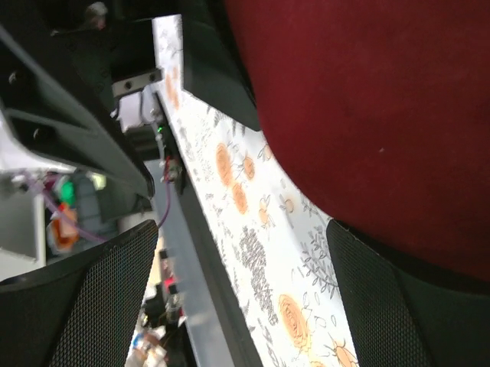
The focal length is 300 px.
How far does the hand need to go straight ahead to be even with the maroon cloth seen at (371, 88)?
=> 0.9 centimetres
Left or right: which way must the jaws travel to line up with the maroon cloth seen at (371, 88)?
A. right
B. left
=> A
